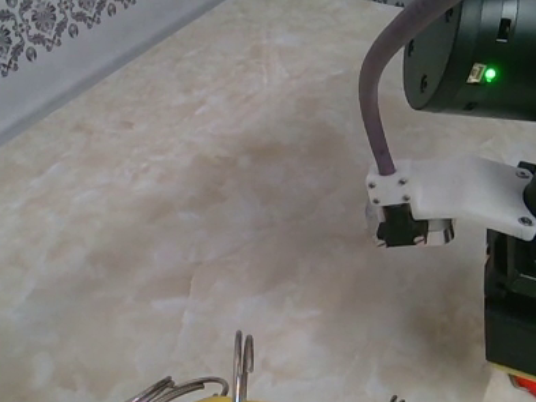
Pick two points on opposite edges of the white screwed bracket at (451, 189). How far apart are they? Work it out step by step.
Physical size ≈ 7.3 cm
Edges: (369, 173), (523, 203)
Size in pixels = √((523 − 369)² + (203 − 173)²) = 157 px
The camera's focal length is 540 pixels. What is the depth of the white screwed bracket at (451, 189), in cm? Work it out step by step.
Depth = focal length × physical size / size in pixels = 540 × 7.3 / 157 = 25.1 cm
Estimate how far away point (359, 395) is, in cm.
31.3
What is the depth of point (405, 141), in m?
0.479
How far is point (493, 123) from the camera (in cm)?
48.9
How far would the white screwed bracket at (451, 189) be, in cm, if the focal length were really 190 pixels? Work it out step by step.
Depth = focal length × physical size / size in pixels = 190 × 7.3 / 157 = 8.8 cm
